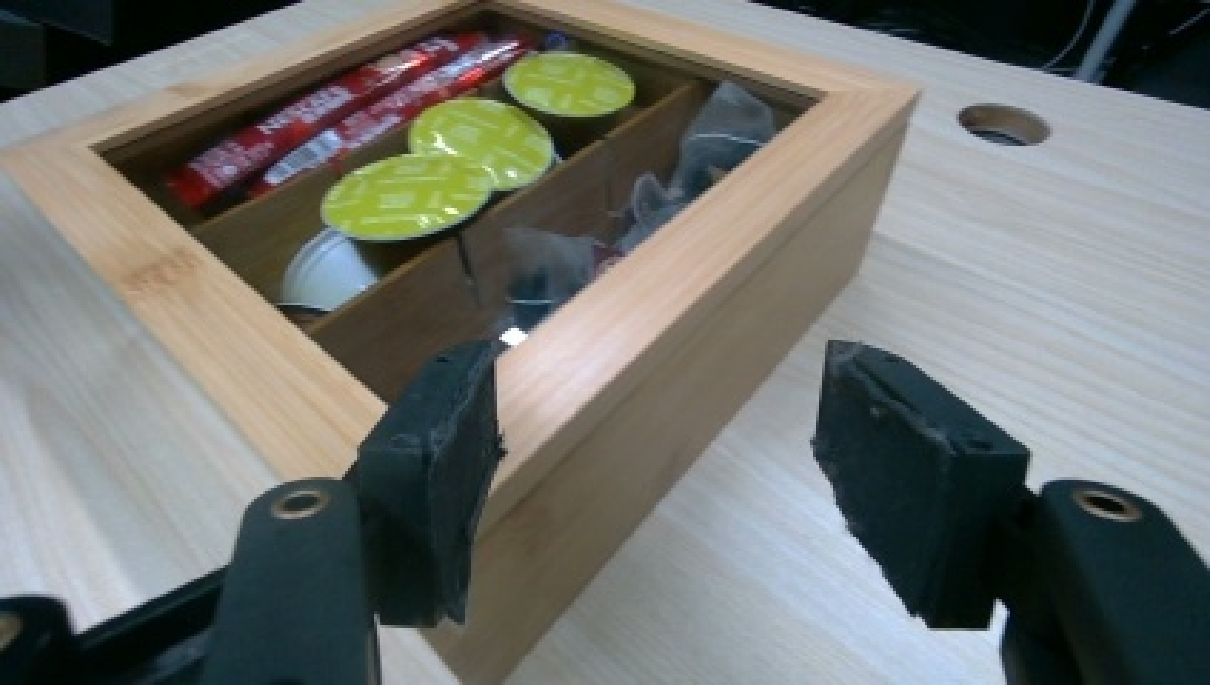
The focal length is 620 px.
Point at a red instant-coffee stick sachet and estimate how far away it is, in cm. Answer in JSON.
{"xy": [258, 146], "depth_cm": 24.2}
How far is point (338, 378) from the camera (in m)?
0.14
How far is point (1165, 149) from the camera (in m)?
0.34
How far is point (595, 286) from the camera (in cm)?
15.4
